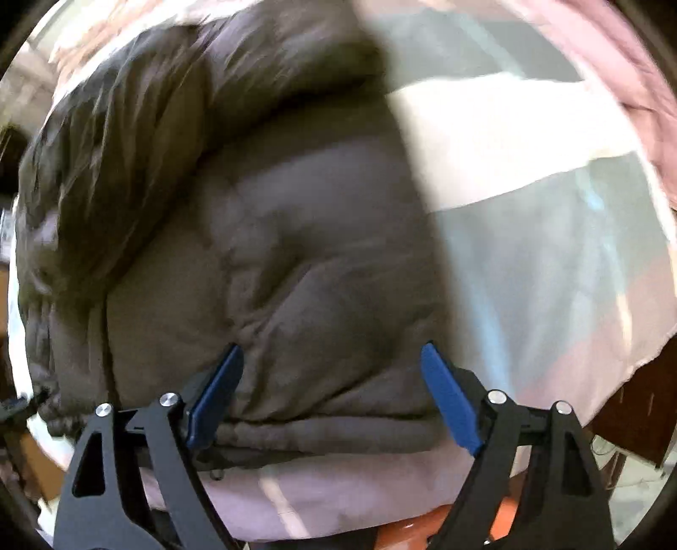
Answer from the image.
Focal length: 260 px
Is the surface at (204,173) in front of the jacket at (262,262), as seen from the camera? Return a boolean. false
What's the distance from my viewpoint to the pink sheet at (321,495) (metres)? 0.163 m
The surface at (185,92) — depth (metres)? 0.137 m
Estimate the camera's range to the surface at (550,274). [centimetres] 17.6 cm
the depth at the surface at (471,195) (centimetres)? 19.3 cm
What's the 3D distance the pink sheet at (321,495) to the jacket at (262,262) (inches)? 7.8 in
